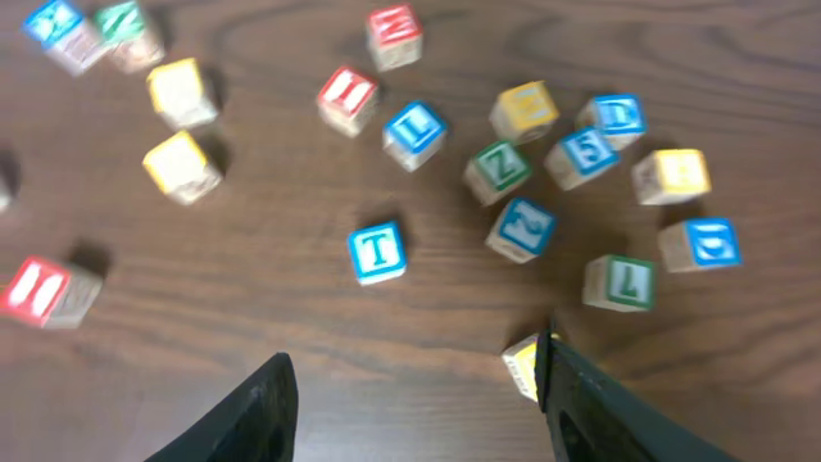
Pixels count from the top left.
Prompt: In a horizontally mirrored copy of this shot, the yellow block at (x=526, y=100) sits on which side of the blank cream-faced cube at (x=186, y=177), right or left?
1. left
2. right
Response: 1

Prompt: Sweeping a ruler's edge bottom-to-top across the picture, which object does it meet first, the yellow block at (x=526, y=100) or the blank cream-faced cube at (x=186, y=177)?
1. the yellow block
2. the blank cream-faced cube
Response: 2

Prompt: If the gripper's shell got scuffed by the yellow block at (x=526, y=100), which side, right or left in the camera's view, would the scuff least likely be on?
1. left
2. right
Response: 1

